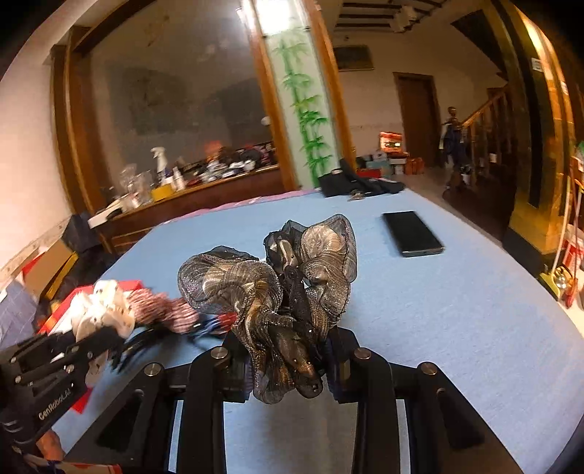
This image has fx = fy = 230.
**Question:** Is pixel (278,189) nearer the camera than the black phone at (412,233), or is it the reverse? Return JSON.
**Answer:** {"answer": "black phone at (412,233)"}

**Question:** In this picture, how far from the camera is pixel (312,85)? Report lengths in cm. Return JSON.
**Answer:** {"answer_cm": 77.6}

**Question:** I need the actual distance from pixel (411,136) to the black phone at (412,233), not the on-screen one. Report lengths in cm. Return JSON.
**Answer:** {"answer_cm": 452.7}

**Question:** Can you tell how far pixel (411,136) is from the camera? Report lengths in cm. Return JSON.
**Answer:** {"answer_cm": 354.4}

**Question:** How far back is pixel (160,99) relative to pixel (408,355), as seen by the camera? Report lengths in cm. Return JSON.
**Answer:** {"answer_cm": 62.8}

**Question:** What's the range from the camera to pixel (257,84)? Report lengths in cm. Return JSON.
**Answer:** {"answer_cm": 78.7}

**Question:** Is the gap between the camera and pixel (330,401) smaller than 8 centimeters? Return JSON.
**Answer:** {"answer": false}

